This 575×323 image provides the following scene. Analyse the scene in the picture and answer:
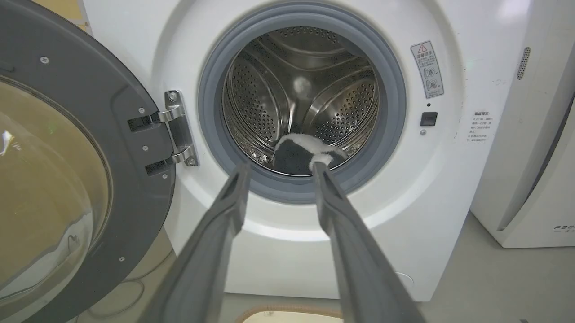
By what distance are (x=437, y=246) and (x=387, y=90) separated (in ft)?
1.091

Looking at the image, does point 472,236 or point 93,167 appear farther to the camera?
point 472,236

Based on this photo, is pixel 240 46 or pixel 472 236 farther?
pixel 472 236

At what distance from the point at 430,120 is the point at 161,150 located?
430 millimetres

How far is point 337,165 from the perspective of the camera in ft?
1.473

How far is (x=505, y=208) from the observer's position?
0.626 m

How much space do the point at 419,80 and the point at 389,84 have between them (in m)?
0.044

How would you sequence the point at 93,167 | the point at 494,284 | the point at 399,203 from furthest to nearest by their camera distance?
the point at 494,284 → the point at 399,203 → the point at 93,167

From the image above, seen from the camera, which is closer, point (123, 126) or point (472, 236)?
point (123, 126)

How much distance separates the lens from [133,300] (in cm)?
60.7

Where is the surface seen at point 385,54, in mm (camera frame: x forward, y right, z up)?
(308, 142, 145)

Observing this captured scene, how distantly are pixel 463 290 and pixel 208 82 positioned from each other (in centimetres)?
79.0

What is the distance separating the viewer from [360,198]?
0.422 metres

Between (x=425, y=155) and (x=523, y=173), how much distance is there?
455mm

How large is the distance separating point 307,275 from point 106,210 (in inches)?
16.56

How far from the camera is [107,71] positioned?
280 millimetres

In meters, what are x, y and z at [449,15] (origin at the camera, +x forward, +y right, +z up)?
(0.265, 0.207, 0.178)

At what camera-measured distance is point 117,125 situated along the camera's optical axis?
0.304 metres

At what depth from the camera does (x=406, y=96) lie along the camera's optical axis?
33.3 centimetres

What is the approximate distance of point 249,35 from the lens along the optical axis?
1.035 feet

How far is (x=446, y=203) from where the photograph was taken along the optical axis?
0.381m

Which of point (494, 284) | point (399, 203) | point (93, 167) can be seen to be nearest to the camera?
point (93, 167)

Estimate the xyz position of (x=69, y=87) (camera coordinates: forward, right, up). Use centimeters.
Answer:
(25.9, -26.6, 8.5)
